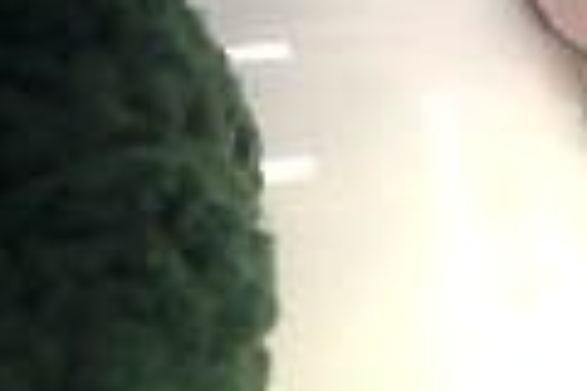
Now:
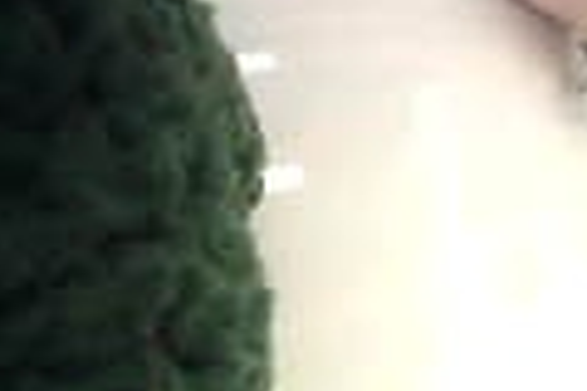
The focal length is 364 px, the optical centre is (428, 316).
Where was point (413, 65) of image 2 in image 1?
[452, 89]
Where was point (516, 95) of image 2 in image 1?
[542, 119]
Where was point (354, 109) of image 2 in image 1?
[399, 130]
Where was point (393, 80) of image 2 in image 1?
[434, 103]
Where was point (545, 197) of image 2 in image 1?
[563, 216]
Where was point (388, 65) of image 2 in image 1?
[431, 89]
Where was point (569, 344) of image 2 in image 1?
[577, 352]
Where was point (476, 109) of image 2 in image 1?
[506, 132]
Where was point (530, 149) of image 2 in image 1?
[552, 170]
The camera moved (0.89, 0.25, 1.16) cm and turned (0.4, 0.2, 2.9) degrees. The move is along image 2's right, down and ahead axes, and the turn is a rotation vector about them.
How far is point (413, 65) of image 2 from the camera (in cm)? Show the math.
Match in image 1: (452, 89)
Lens distortion: too large to triangulate
Estimated depth ≈ 10.4 cm
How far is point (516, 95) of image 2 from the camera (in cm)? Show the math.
Match in image 1: (542, 119)
Lens distortion: too large to triangulate
Estimated depth ≈ 13.0 cm
